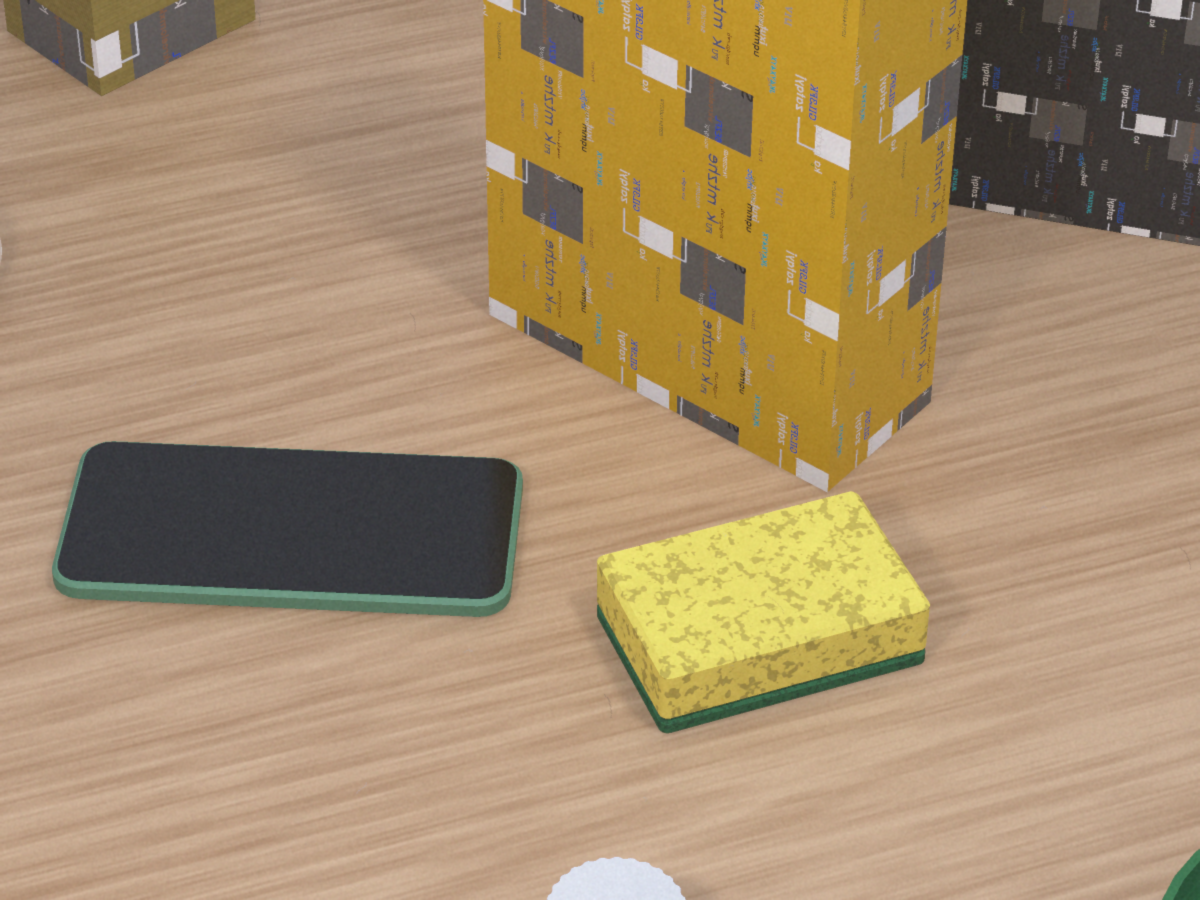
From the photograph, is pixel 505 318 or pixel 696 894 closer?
pixel 696 894

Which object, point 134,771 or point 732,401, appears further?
point 732,401

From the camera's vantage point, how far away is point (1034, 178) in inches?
52.57

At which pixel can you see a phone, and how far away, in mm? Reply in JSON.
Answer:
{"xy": [291, 529], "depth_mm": 1199}

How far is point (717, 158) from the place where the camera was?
1171 millimetres

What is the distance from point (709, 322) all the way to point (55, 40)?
0.35 metres

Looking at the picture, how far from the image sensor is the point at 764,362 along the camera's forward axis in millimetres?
1211

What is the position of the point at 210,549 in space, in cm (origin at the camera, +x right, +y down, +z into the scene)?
(-13.5, 3.4, 119.1)

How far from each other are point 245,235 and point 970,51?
28.9cm

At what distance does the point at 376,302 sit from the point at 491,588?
173 mm

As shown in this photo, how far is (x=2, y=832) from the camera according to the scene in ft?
3.62

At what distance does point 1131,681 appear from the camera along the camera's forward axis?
3.795ft

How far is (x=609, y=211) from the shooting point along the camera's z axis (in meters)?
1.22

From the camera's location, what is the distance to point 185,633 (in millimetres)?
1171

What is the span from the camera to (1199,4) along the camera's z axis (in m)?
1.26

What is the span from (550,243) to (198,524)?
16.7 centimetres

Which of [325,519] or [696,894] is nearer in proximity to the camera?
[696,894]

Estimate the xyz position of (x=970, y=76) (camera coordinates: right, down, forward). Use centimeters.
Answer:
(14.1, -14.3, 131.3)
